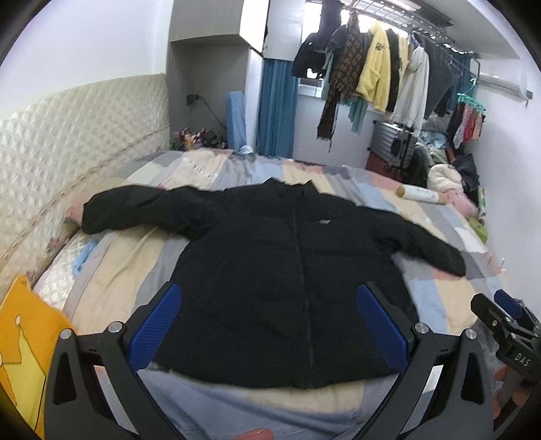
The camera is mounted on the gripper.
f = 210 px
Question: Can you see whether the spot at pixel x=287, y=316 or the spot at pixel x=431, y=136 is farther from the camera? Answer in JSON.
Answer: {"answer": "spot at pixel x=431, y=136"}

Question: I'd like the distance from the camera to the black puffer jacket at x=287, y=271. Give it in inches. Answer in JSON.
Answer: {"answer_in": 17.6}

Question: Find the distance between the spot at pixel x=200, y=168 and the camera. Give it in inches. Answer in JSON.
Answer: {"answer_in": 33.8}

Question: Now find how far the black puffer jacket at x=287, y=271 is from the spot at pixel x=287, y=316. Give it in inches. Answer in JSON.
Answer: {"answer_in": 4.7}

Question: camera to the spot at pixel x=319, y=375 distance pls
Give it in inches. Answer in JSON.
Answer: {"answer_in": 10.4}

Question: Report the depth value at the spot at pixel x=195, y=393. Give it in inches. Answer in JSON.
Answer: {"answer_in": 9.3}

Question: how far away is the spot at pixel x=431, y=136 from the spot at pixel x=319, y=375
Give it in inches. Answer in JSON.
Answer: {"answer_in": 91.7}

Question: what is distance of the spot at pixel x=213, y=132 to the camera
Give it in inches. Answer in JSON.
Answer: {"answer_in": 52.7}

